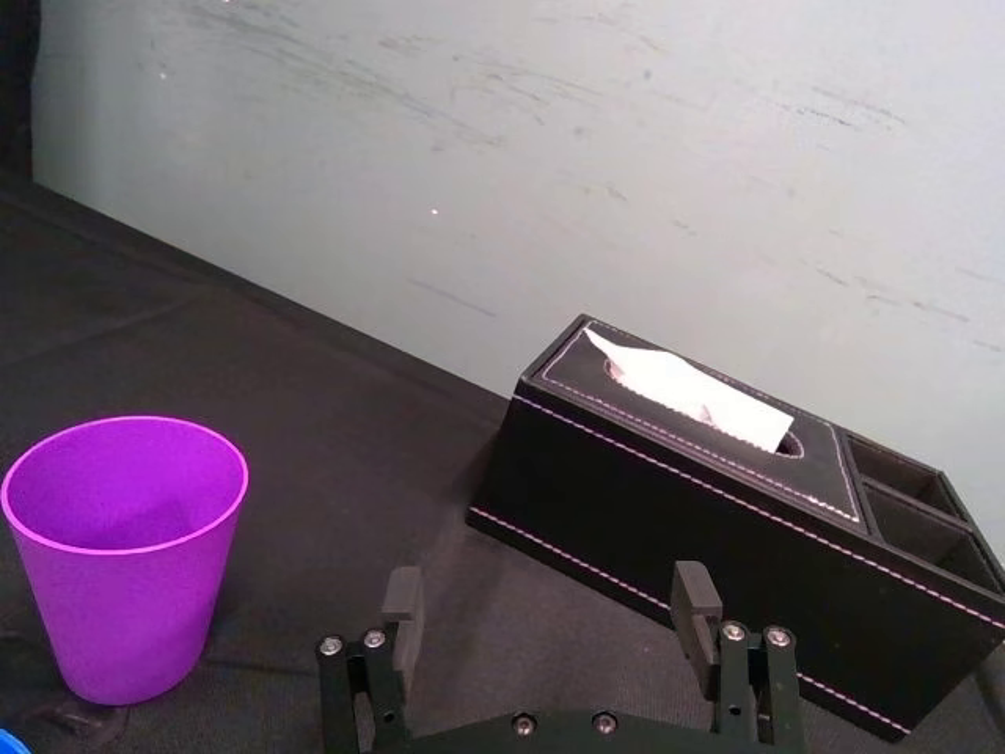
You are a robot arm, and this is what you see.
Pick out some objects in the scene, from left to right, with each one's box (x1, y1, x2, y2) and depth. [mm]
purple plastic cup: [0, 416, 248, 705]; 223 mm
black leather tissue box: [468, 316, 1005, 740]; 269 mm
white tissue: [586, 328, 793, 452]; 334 mm

